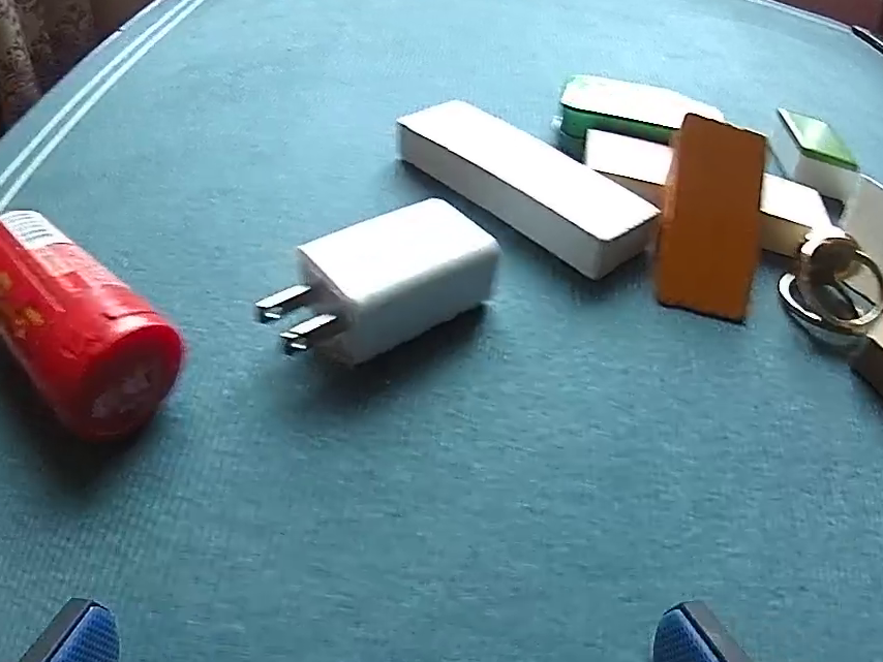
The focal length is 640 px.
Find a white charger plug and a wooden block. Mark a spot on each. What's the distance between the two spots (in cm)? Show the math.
White charger plug: at (401, 274), depth ≈ 14.7 cm
Wooden block: at (878, 218), depth ≈ 16.7 cm
Difference across the image ≈ 17.4 cm
Depth difference = 16.7 - 14.7 = 2.0 cm
Total distance = sqrt(difference across the image^2 + depth difference^2) = sqrt(17.4^2 + 2.0^2) = 17.5 cm
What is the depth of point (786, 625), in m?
0.11
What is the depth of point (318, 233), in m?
0.19
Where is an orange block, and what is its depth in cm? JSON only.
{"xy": [711, 209], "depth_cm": 16.2}
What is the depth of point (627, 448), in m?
0.14
